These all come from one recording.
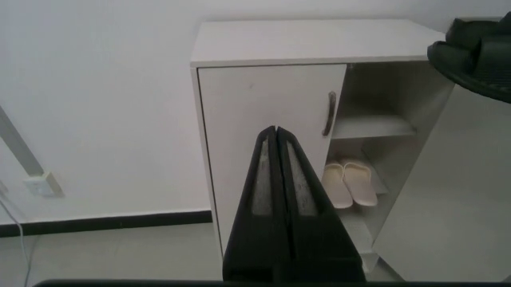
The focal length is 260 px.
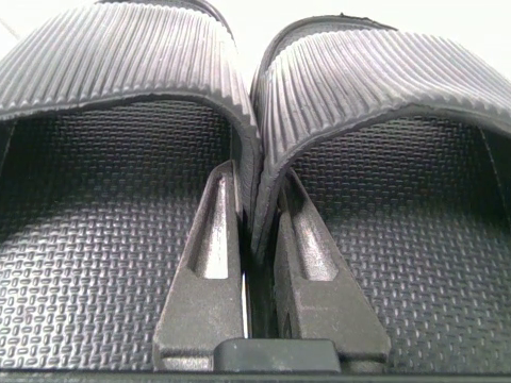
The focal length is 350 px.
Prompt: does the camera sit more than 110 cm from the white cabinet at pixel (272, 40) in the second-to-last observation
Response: no

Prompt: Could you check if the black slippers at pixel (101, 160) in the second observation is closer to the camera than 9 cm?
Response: no

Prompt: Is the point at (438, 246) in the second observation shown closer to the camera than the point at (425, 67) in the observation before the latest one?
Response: yes

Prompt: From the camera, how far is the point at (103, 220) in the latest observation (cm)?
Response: roughly 13.9 cm

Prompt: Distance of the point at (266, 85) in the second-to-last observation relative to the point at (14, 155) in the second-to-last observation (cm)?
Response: roughly 81.4 cm

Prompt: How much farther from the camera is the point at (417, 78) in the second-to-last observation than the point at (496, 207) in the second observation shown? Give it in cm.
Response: 42.7 cm

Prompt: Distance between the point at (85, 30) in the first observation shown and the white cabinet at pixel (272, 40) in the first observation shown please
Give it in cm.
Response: roughly 44.2 cm

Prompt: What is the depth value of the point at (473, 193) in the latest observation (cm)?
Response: roughly 16.4 cm

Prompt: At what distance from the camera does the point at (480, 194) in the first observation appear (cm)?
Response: roughly 50.1 cm

